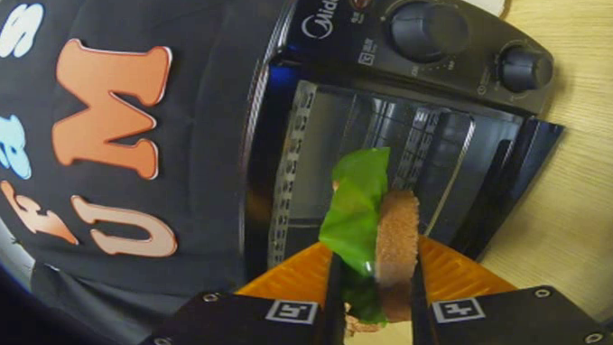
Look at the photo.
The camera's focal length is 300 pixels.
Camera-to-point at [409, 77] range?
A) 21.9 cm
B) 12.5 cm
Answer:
B
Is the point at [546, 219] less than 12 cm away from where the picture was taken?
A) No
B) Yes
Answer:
A
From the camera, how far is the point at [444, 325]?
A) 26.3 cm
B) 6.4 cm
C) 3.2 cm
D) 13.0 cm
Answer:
B
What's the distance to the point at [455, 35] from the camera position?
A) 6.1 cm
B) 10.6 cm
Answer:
B
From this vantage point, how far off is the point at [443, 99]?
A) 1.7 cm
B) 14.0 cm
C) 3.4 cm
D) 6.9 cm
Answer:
B
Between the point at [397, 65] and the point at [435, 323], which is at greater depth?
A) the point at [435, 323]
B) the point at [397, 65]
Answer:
B
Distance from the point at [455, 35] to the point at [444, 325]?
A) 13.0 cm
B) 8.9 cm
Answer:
A
